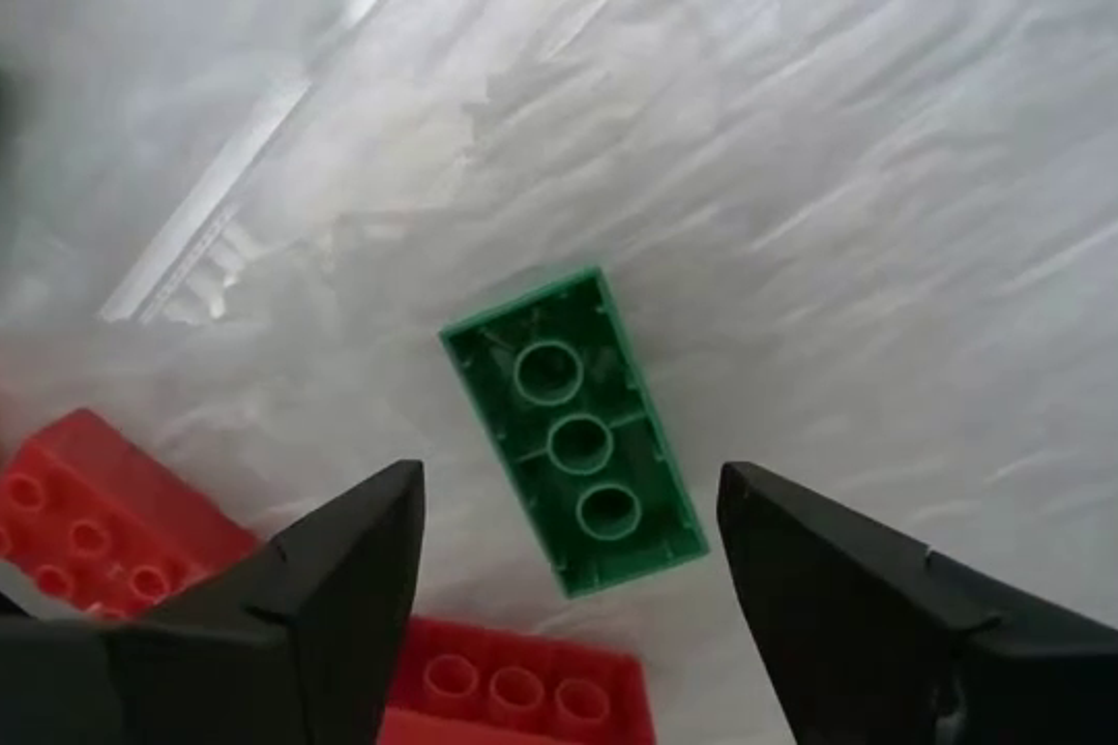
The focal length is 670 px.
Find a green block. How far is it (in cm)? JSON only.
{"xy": [541, 350], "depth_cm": 13.6}
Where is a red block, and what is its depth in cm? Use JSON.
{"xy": [92, 516], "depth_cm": 14.8}
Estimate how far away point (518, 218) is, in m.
0.14
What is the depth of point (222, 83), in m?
0.14
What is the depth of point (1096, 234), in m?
0.14
